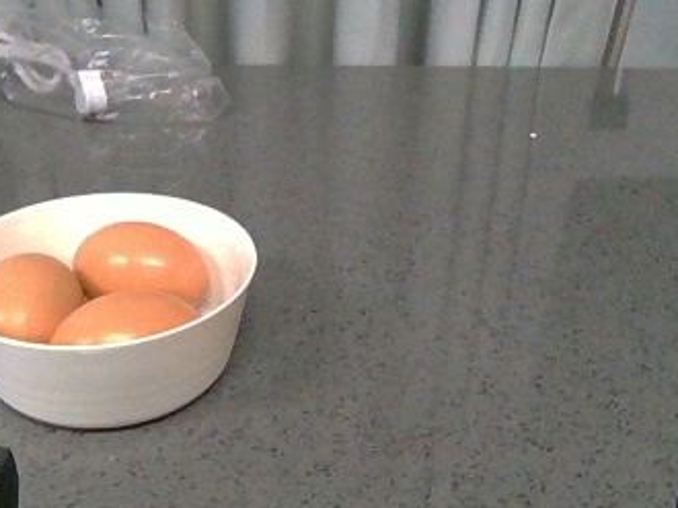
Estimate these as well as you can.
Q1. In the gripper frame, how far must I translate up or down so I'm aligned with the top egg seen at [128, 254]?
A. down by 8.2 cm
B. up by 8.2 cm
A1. A.

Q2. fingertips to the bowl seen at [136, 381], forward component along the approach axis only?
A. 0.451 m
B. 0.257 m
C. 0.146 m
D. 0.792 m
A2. C.

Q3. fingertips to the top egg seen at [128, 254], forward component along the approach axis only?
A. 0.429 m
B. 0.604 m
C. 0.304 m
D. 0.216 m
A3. D.

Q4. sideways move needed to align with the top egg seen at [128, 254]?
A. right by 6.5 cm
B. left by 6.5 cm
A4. B.

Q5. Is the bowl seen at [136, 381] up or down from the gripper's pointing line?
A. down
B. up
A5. A.

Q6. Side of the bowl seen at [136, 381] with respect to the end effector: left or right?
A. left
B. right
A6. A.

